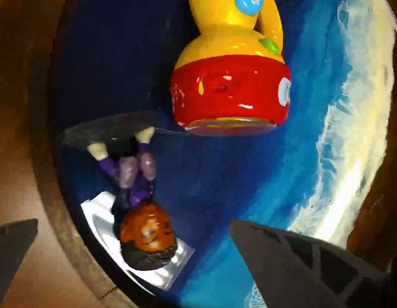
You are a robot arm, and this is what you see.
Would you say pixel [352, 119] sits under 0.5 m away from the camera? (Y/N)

Y

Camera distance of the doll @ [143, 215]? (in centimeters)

Approx. 18.2 cm

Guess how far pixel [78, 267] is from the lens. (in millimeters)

Approx. 174 mm

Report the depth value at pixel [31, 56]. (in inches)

Approx. 6.1 in

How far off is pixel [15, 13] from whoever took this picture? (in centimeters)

Approx. 18.6 cm

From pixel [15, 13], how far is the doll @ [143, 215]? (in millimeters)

Approx. 179 mm

